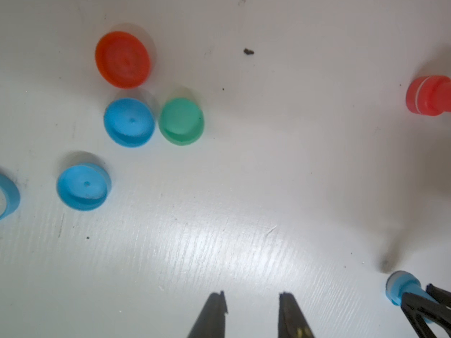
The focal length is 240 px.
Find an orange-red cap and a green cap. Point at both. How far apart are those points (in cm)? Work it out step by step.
Orange-red cap: pixel (122, 60), depth ≈ 13.1 cm
Green cap: pixel (182, 121), depth ≈ 14.6 cm
Offset across the image ≈ 4.0 cm
Depth offset = 14.6 - 13.1 = 1.5 cm
Distance = √(offset across the image² + depth offset²) = √(4.0² + 1.5²) = 4.3 cm
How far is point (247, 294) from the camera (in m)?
0.196
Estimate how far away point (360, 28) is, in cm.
15.9
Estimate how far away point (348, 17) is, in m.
0.156
